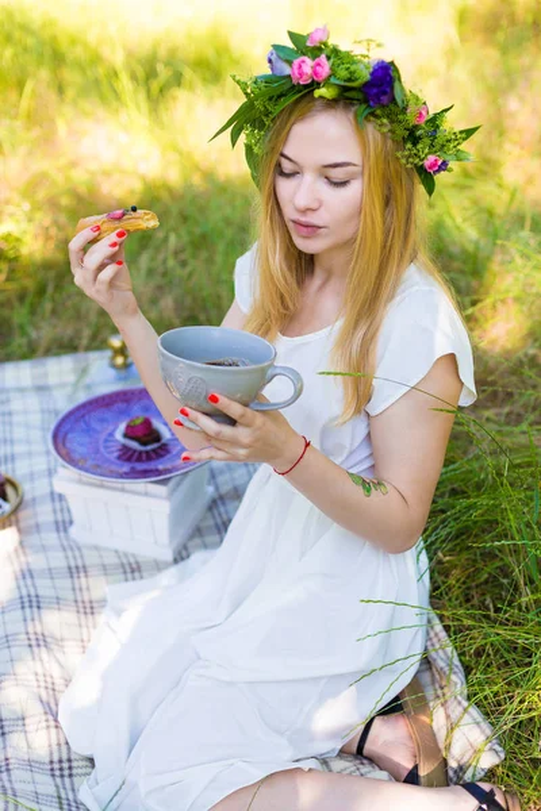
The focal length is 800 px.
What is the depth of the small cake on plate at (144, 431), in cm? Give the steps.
Edge pixels: (123, 435), (161, 435)
Actual span ≈ 11.8 cm
Span in the image = 161 - 123 = 38 px
Distance = focal length × actual span / span in the image = 800 × 11.8 / 38 = 248.4 cm
